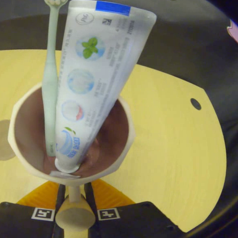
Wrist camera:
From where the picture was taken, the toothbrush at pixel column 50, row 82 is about 7.0 cm away.
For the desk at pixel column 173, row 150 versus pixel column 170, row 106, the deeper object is pixel column 170, row 106.
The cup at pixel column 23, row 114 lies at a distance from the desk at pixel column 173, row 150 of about 27.0 cm.
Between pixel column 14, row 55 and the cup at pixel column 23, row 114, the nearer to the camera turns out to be the cup at pixel column 23, row 114.
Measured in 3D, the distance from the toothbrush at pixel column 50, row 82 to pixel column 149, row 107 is 25.6 cm.
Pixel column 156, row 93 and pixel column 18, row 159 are 35.4 cm apart.
